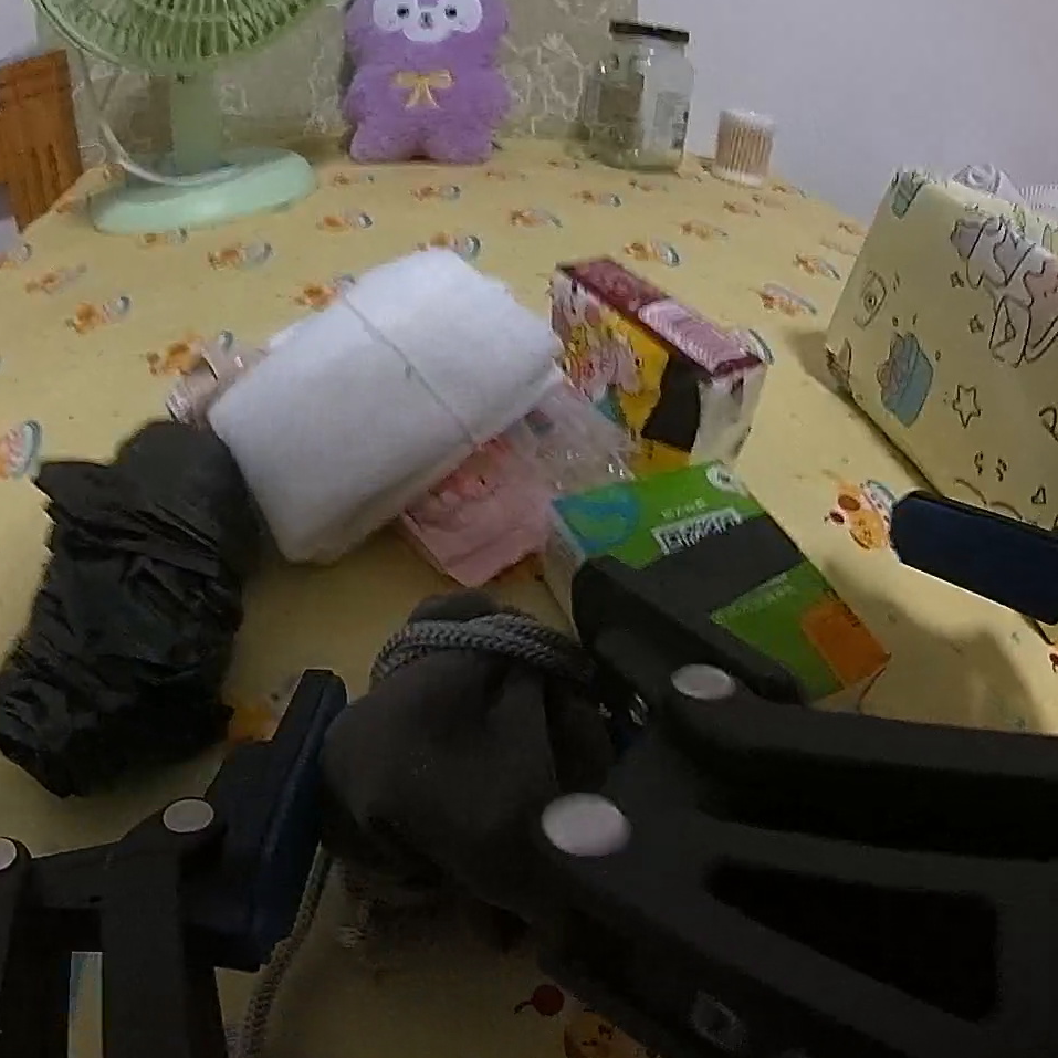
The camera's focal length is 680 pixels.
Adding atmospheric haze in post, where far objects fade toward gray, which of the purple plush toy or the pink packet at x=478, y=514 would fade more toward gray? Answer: the purple plush toy
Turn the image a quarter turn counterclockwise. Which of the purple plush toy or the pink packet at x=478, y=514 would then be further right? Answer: the pink packet
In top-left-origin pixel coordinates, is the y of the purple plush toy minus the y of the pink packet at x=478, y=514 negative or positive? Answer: negative
